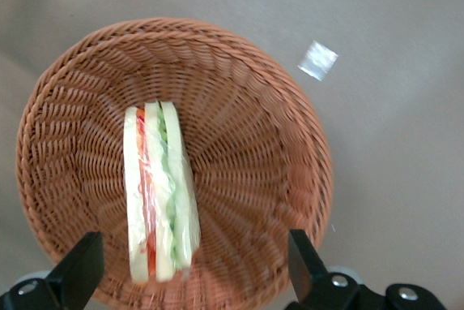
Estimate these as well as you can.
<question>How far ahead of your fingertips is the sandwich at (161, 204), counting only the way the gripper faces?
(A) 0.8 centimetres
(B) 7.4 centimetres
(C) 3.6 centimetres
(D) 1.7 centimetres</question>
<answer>(B) 7.4 centimetres</answer>
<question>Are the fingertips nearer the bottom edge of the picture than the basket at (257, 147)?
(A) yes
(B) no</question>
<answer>(A) yes</answer>
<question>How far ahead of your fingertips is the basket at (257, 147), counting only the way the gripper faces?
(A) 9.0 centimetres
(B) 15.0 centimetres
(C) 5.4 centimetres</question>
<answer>(B) 15.0 centimetres</answer>
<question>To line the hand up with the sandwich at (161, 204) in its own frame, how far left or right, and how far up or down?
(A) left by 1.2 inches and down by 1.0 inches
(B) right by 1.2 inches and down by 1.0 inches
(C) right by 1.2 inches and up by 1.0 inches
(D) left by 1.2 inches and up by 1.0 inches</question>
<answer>(A) left by 1.2 inches and down by 1.0 inches</answer>
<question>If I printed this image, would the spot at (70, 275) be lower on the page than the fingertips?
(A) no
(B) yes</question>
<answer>(B) yes</answer>
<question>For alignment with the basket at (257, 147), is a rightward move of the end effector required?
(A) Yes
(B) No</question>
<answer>(A) Yes</answer>
